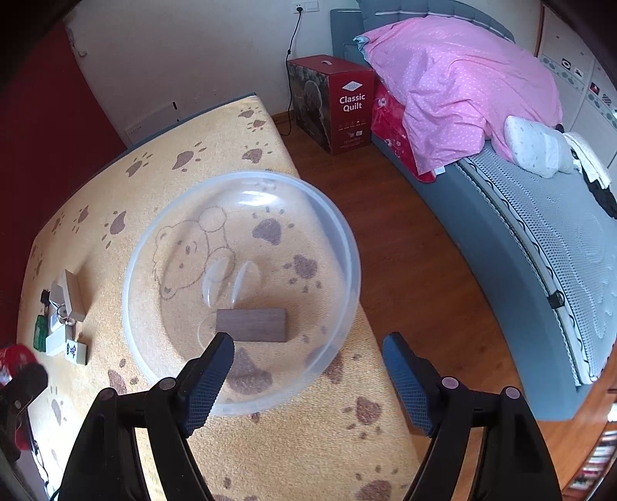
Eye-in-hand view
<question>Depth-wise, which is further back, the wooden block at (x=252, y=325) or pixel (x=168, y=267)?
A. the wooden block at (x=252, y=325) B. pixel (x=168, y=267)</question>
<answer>B</answer>
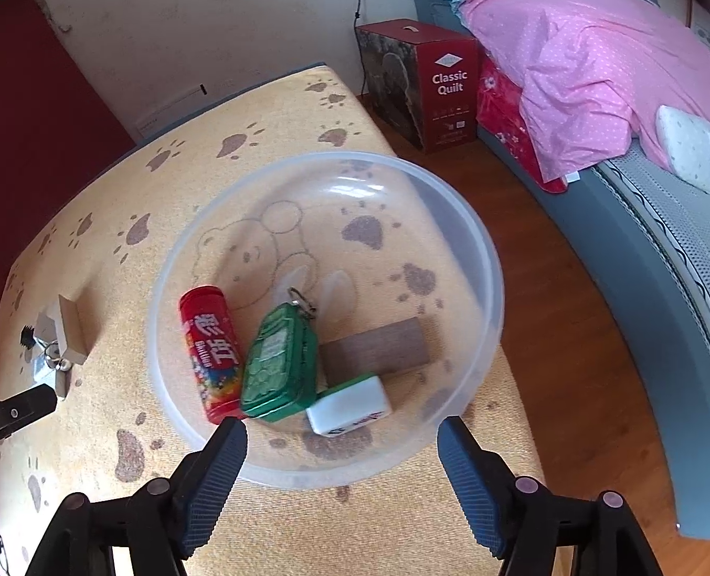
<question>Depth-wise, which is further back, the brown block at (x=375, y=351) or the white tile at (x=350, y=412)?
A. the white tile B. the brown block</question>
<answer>B</answer>
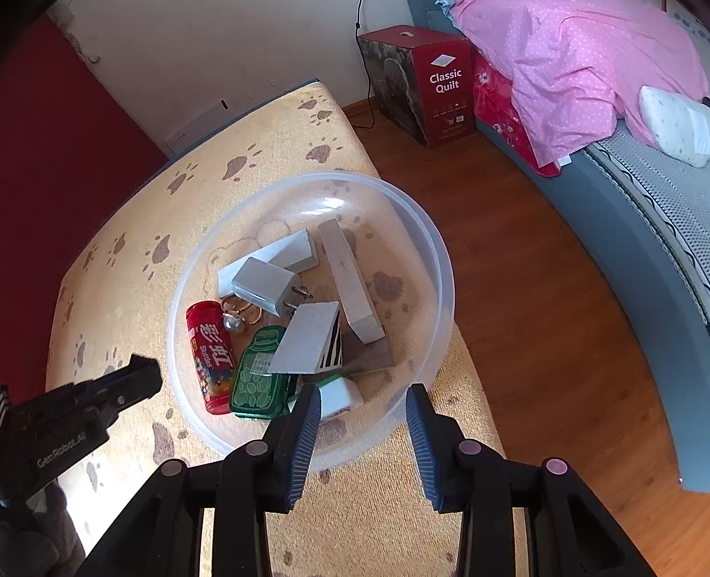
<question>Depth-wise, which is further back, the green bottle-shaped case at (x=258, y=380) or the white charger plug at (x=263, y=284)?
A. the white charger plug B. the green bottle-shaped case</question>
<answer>A</answer>
